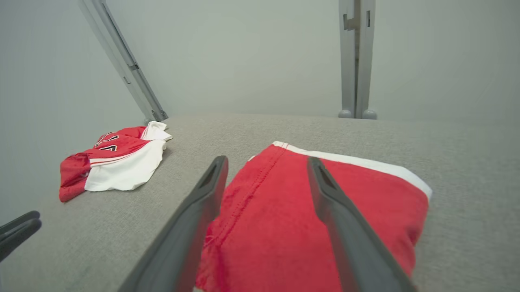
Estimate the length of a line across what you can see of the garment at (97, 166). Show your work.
Actual size ≈ 20.3 cm
Edge pixels: (61, 176), (163, 149)
Size in the image = √((163 - 61)² + (176 - 149)²) = 106 px
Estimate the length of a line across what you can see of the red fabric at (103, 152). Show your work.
Actual size ≈ 20.8 cm
Edge pixels: (60, 185), (138, 126)
Size in the image = √((138 - 60)² + (185 - 126)²) = 98 px
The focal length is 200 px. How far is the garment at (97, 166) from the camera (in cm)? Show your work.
Distance from the camera = focal length × actual size / size in the image = 200 × 20.3 / 106 = 38.3 cm
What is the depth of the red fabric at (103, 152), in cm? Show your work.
Distance from the camera = focal length × actual size / size in the image = 200 × 20.8 / 98 = 42.4 cm
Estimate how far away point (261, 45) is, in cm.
64.3
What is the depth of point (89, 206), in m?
0.33
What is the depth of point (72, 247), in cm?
26.4
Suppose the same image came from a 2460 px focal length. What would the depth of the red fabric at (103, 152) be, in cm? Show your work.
Distance from the camera = focal length × actual size / size in the image = 2460 × 20.8 / 98 = 522.1 cm
